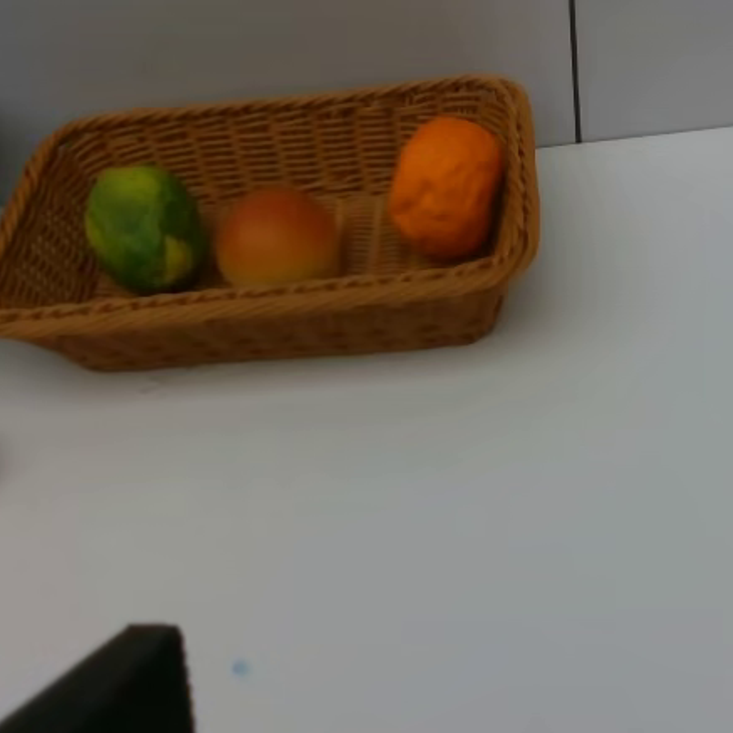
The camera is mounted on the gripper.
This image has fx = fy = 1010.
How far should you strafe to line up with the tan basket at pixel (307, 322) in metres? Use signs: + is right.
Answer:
-0.104
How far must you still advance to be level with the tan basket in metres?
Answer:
0.395
